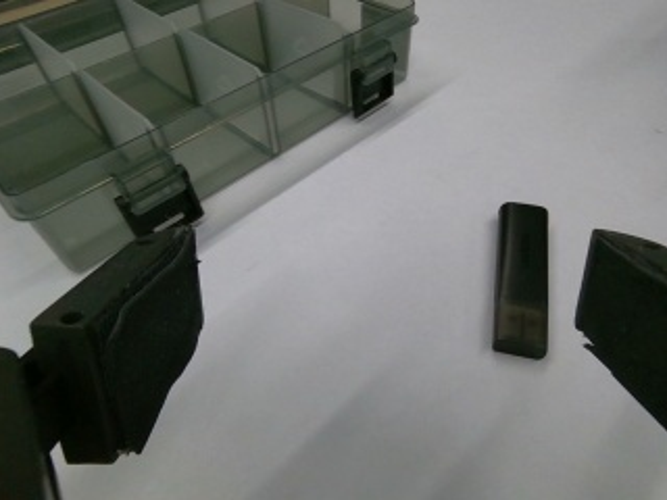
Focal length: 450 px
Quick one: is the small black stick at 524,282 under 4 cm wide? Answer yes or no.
Yes.
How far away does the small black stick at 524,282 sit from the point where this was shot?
Around 151 mm.
